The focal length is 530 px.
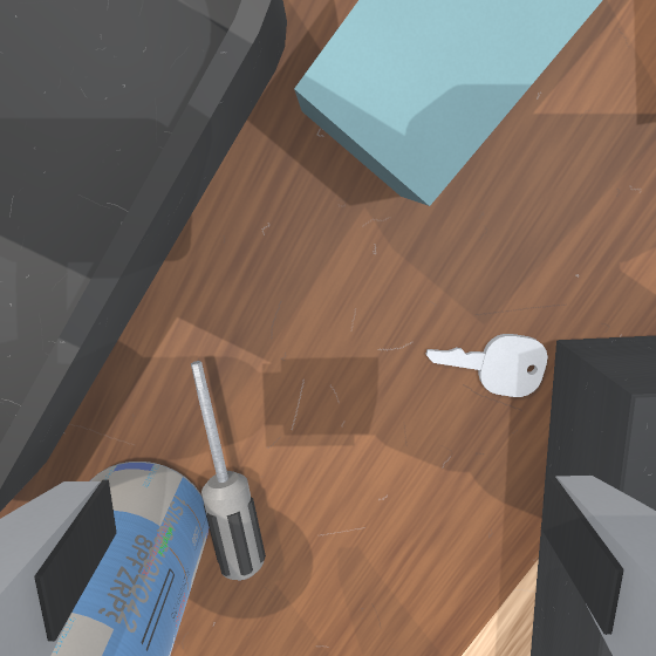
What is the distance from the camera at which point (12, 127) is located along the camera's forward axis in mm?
173

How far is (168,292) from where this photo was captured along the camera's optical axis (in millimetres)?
193

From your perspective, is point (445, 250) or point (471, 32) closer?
point (471, 32)

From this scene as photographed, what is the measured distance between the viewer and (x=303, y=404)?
20.6cm

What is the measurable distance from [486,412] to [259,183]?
0.401 ft

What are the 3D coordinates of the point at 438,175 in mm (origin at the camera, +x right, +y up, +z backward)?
(28, 38, -133)

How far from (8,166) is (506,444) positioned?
0.681 ft

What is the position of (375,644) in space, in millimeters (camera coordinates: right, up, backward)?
(22, -144, -241)

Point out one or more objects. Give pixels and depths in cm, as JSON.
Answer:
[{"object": "screwdriver", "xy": [229, 503], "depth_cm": 19.8}, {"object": "block", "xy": [431, 80], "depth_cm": 12.7}, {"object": "can", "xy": [141, 566], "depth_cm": 16.2}, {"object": "key", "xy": [501, 363], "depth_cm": 19.9}]

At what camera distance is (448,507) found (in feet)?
0.723

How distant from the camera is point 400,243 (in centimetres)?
18.9

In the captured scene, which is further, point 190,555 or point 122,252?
point 190,555

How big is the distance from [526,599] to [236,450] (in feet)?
0.478

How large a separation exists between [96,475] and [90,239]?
93mm

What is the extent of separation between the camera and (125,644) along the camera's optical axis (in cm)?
13.9

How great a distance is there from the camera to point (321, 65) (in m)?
0.125

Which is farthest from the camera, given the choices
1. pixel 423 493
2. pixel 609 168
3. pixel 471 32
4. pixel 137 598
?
pixel 423 493

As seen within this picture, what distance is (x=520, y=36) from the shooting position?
12.4 centimetres
